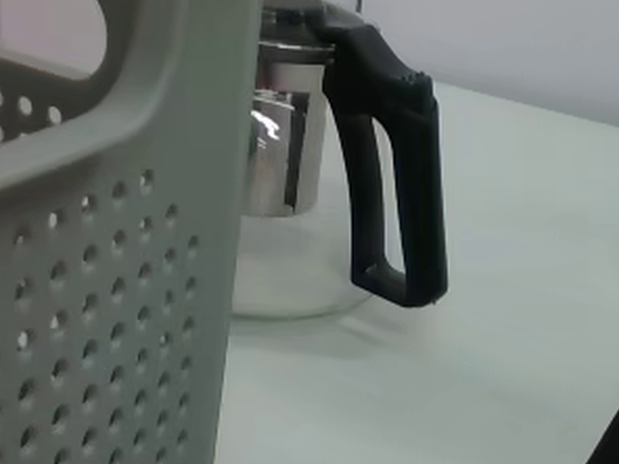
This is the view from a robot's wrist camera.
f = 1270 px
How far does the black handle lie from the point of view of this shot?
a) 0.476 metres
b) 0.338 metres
a
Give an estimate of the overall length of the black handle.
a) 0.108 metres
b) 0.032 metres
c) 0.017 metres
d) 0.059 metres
a
